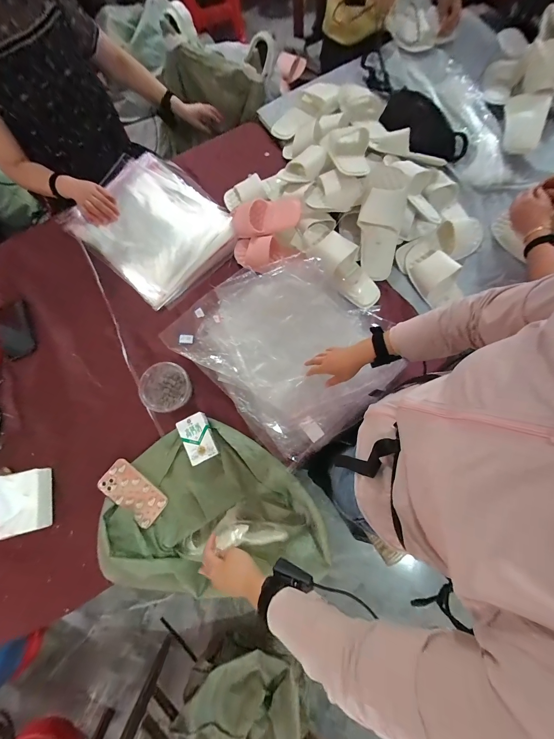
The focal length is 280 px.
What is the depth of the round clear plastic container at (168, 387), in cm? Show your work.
Edges: (138, 388), (192, 388)
Physical size across the line of sight ≈ 13.3 cm
Size in pixels = 192 − 138 = 54 px
Distance from the camera = focal length × physical size ÷ size in pixels = 280 × 13.3 ÷ 54 = 69.0 cm
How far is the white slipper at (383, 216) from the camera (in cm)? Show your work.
Edges: (392, 166), (368, 276)
Physical size across the line of sight ≈ 30.2 cm
Size in pixels = √((392 − 368)² + (276 − 166)²) = 113 px
Distance from the camera = focal length × physical size ÷ size in pixels = 280 × 30.2 ÷ 113 = 74.8 cm
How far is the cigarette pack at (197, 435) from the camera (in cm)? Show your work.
Edges: (189, 416), (207, 460)
Physical size across the line of sight ≈ 11.4 cm
Size in pixels = √((207 − 189)² + (460 − 416)²) = 48 px
Distance from the camera = focal length × physical size ÷ size in pixels = 280 × 11.4 ÷ 48 = 66.5 cm
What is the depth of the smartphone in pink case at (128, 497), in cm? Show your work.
Edges: (107, 471), (159, 516)
Physical size across the line of sight ≈ 16.2 cm
Size in pixels = √((159 − 107)² + (516 − 471)²) = 69 px
Distance from the camera = focal length × physical size ÷ size in pixels = 280 × 16.2 ÷ 69 = 65.7 cm
